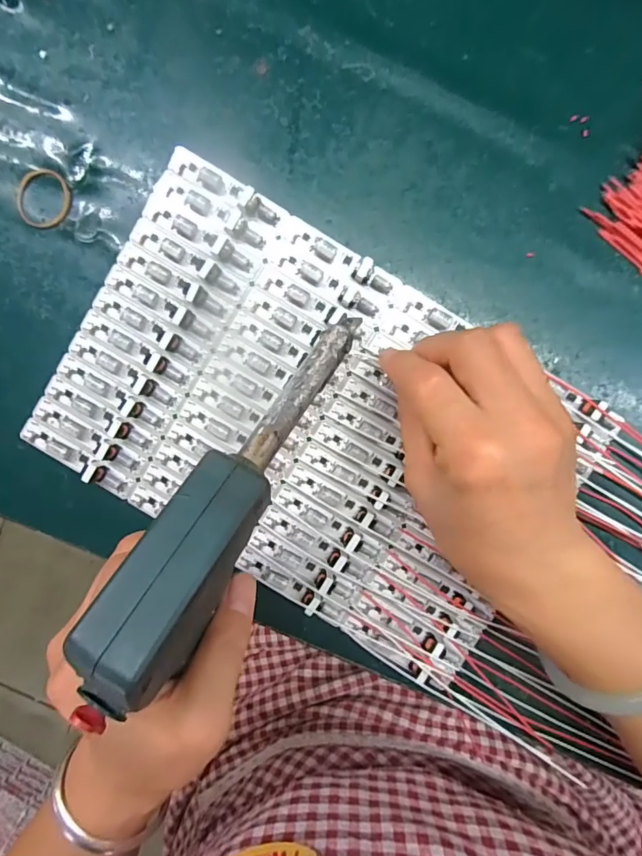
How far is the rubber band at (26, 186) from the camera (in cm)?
26.6
